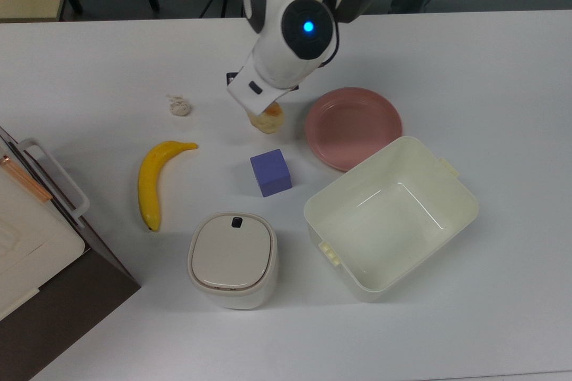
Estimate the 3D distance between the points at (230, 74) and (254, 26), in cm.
18.4
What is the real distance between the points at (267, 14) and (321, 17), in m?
0.075
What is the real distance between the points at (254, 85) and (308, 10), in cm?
16.5
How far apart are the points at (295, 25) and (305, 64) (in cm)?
5.3
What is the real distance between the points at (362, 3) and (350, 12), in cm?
2.1
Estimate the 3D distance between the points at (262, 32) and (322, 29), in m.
0.090
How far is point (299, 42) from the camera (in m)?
0.582
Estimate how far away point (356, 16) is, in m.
0.674
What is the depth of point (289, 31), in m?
0.575
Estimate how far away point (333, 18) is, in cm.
67.6
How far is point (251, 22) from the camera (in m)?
0.645
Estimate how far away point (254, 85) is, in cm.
70.3
